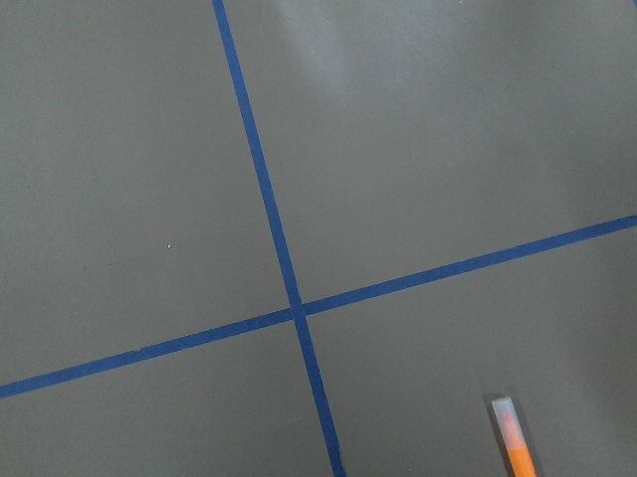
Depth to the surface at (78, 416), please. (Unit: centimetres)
37.0 centimetres
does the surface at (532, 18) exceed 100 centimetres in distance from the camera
No
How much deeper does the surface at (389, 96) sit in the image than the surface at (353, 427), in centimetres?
5.8 centimetres
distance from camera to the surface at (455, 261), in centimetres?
39.5 centimetres
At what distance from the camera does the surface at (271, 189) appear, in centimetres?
40.8 centimetres
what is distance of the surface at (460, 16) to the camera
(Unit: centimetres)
44.3 centimetres
